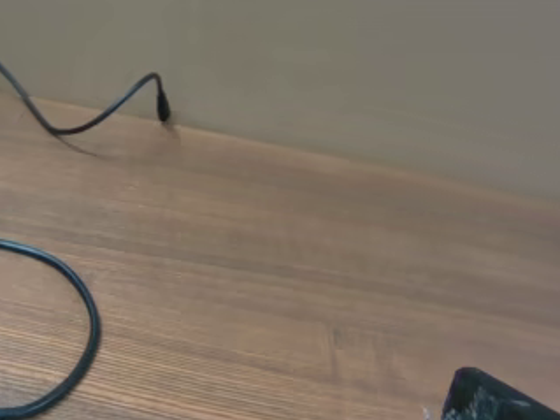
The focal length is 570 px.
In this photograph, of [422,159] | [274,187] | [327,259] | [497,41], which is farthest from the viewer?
[422,159]

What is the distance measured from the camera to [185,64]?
58.9 centimetres

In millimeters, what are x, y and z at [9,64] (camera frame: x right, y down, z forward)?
(-296, -160, 582)

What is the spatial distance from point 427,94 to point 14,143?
1.360 ft

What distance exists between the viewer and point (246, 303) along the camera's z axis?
39.2 centimetres

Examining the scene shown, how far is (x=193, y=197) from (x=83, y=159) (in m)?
0.11

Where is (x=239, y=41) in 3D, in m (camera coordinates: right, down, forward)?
(-0.042, -0.172, 0.579)

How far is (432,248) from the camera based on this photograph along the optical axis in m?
0.52

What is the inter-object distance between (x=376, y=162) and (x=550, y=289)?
217mm

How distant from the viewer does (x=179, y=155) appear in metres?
0.56

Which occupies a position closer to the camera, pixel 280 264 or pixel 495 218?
pixel 280 264

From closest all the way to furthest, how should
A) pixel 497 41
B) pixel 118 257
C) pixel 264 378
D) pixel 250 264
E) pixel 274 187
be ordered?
pixel 264 378 < pixel 118 257 < pixel 250 264 < pixel 274 187 < pixel 497 41

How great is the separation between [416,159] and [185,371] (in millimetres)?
409

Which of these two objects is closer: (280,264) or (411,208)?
(280,264)

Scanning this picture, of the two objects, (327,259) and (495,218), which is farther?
(495,218)

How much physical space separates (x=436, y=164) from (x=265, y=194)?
0.22m

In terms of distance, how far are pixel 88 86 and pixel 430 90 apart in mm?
361

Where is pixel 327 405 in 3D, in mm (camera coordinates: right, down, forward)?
(25, 110, 334)

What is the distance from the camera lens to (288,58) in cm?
59.0

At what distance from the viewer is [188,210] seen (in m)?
0.48

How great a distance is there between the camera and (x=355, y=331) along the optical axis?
0.40 meters

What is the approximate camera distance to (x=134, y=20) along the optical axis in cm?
56.4

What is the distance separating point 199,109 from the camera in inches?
24.20
